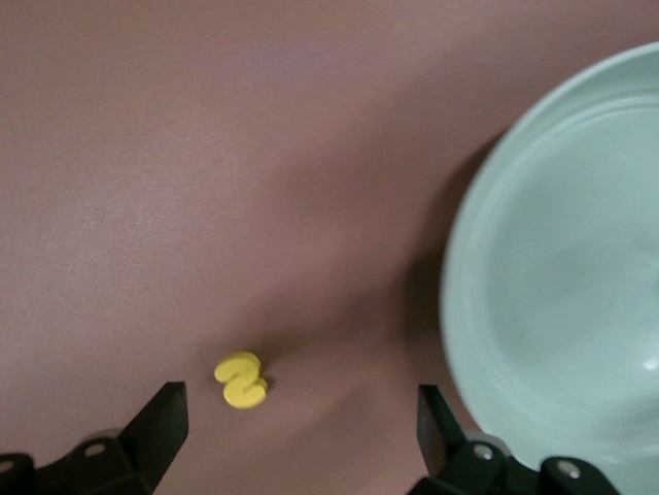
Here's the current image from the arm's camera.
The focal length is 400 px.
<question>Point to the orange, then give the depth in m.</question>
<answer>No orange in view, so I can't say.</answer>
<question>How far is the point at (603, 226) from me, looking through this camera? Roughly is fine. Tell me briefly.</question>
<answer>Approximately 0.18 metres.</answer>
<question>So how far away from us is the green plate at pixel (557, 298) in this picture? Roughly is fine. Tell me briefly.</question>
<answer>Depth: 0.19 metres.</answer>
